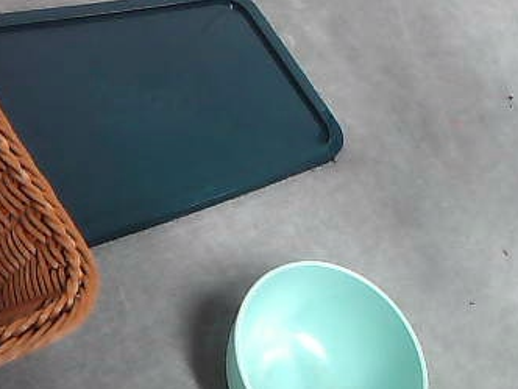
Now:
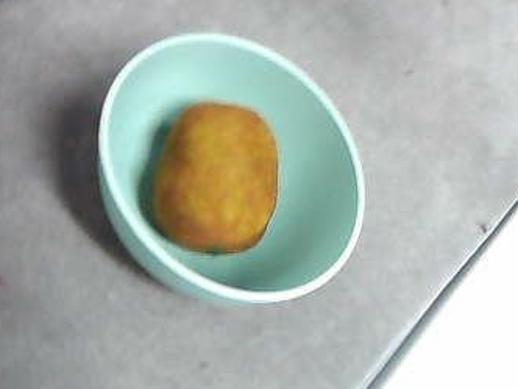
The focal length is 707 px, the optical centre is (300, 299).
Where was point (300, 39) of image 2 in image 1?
[385, 268]
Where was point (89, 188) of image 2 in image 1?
[212, 363]
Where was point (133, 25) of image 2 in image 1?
[261, 247]
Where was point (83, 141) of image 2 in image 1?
[212, 328]
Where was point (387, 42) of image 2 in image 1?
[455, 278]
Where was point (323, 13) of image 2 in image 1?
[406, 250]
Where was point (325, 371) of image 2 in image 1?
out of view
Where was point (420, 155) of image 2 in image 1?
[476, 370]
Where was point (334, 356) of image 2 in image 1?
out of view
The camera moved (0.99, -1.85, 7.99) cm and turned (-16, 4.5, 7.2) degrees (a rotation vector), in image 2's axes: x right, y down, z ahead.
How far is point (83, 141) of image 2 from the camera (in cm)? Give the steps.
In image 1: (212, 328)
Lens distortion: small
With the camera's turn undone = (212, 328) rotated by (16, -4.5, -7.2) degrees = (143, 142)
Parallax in x = 143 - 83 = 60 px
Pixels from centre = 143 - 300 = -157 px
Depth = (focal length * move right - pixels from centre * move ahead) / parallax = (707 * 0.99 - (-157) * 7.99) / 60 = (699.93 - (-1254.43)) / 60 = 1954.36 / 60 = 32.6 cm
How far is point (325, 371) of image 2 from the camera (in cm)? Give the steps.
In image 1: out of view, so can't triangulate
Depth by eye ~ 35.4 cm
